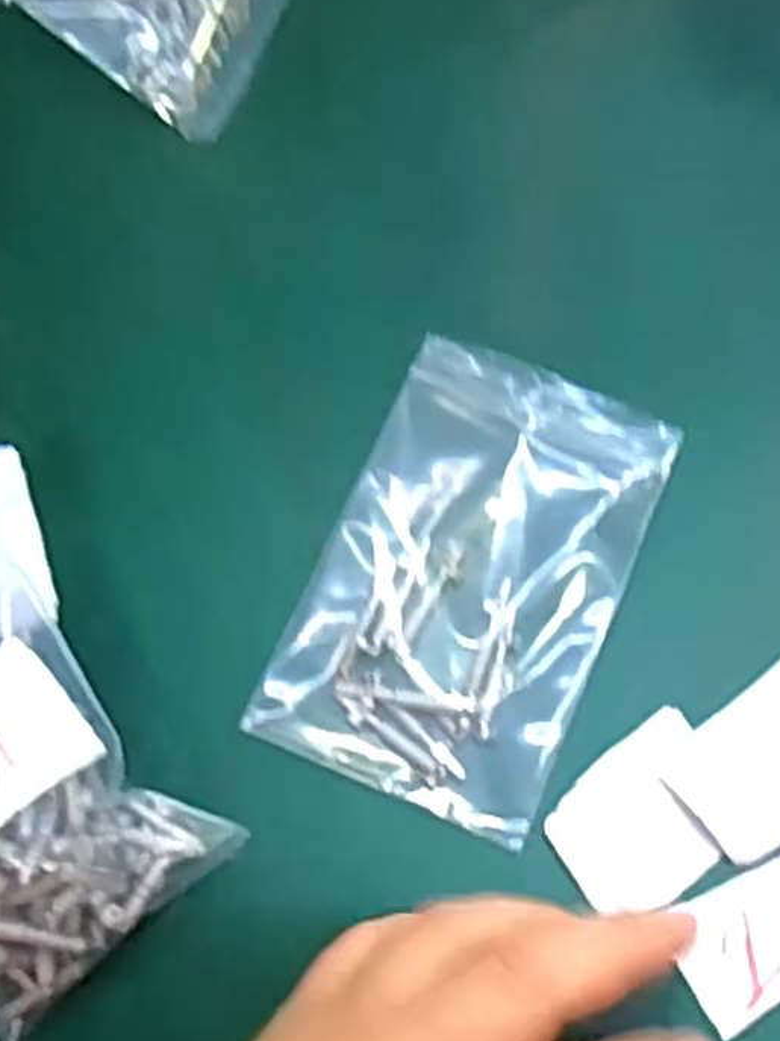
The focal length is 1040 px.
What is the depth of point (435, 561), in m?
0.276
